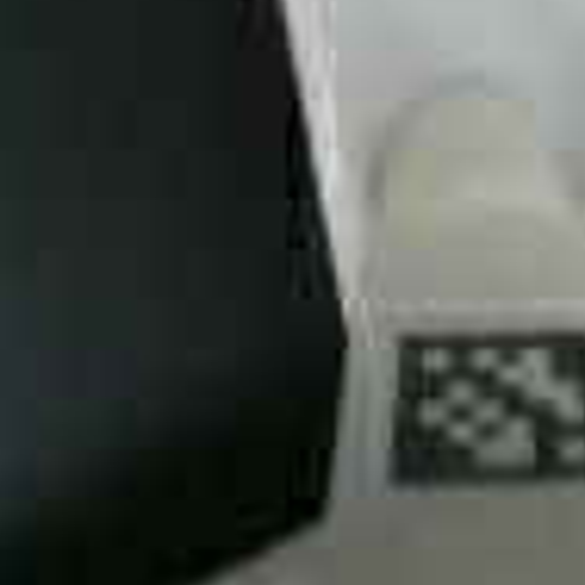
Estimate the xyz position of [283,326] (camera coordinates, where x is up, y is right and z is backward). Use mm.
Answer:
(-3, -1, -161)

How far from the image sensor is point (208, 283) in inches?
6.31

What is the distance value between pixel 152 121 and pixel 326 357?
0.113 ft

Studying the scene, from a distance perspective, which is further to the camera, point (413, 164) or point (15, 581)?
point (15, 581)

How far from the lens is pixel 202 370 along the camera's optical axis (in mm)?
163

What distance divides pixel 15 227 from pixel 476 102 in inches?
2.82

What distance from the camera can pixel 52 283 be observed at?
16.2 cm

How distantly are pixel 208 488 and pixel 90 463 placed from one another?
1.9cm

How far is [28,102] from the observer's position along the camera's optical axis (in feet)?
0.511

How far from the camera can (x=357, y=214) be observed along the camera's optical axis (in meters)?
0.131

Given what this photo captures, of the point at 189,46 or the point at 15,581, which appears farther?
the point at 15,581

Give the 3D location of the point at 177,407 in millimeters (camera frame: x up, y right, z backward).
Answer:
(-10, -18, -165)

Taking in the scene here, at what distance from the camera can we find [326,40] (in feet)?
0.418

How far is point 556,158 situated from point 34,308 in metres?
0.083

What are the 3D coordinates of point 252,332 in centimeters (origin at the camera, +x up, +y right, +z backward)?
(-0.4, -0.6, -16.1)

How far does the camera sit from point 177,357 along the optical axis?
0.163 meters

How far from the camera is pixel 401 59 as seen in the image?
5.91 inches

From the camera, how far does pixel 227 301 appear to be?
161mm
